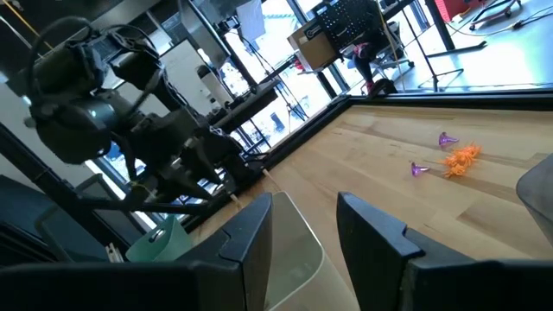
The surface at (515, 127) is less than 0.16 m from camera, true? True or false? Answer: false
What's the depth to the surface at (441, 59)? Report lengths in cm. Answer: Maybe 303.6 cm.
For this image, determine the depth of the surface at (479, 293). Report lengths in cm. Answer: Its depth is about 4.0 cm.
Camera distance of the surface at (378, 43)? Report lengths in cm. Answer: 249.9 cm.
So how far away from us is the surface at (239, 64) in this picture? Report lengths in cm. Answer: The camera is 136.4 cm from the surface at (239, 64).
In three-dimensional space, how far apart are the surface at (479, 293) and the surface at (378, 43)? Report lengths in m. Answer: About 2.794 m, straight-line.
